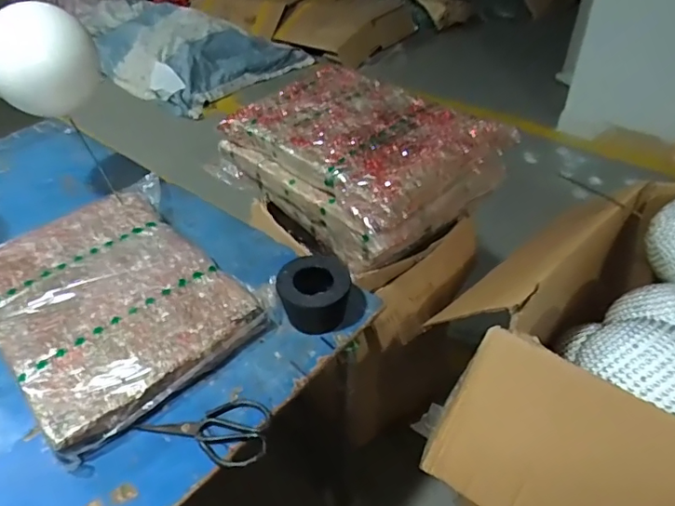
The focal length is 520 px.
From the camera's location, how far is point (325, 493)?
4.383ft

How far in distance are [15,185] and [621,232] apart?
4.763ft

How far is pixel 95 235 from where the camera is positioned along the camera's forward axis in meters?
0.978

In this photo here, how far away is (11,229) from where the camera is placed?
43.40 inches

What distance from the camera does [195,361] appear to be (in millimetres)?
752

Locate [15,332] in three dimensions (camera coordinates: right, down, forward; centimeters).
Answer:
(-51.4, 12.7, 79.4)

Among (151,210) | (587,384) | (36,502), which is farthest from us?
(151,210)

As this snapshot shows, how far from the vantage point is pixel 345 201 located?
980 mm

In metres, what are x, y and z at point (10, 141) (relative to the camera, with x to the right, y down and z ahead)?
(-0.944, -0.321, 1.437)

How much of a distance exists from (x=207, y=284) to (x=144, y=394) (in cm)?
22.0

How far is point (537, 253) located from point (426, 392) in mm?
452

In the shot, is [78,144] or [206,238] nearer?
[206,238]

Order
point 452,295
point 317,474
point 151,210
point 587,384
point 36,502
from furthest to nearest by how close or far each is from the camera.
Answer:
point 317,474, point 452,295, point 151,210, point 587,384, point 36,502

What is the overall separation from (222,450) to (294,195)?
55.8 centimetres

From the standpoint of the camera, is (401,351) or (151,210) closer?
(151,210)

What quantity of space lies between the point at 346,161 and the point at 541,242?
620 mm

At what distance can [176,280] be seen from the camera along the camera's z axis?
0.872 metres

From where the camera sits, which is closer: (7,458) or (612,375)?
(7,458)

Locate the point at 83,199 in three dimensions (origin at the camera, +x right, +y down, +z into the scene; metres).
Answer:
(-0.599, -0.126, 1.184)

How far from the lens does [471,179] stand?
1063mm

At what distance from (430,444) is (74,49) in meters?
0.952

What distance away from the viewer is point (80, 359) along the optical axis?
29.35 inches

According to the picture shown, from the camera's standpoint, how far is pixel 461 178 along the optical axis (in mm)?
1041
